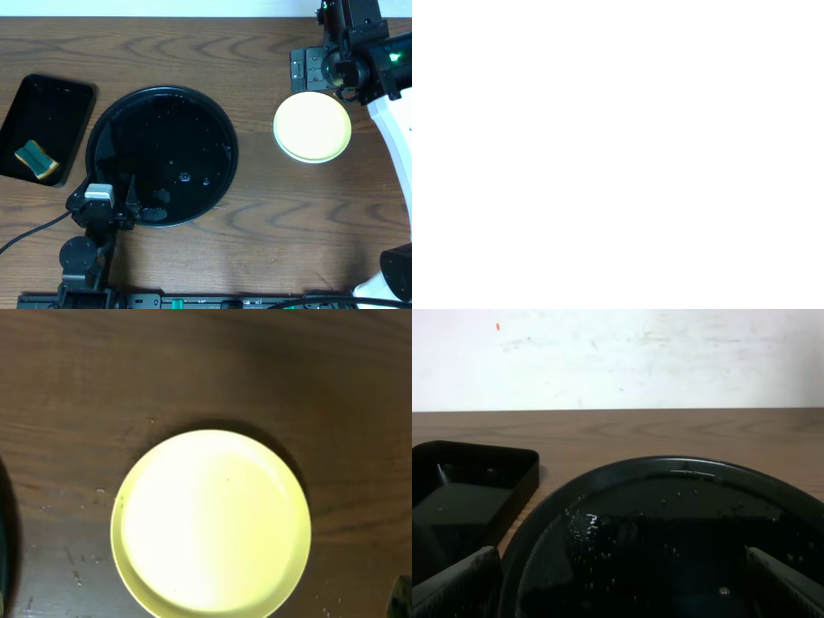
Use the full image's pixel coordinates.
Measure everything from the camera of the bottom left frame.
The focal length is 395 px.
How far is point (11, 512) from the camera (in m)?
0.380
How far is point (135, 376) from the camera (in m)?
0.404
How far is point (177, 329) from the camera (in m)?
0.413
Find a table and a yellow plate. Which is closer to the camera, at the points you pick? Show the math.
Table: pixel (411, 371), depth ~ 42.6 cm
Yellow plate: pixel (211, 529), depth ~ 38.3 cm
Compare the depths: 38.3 < 42.6
Answer: yellow plate
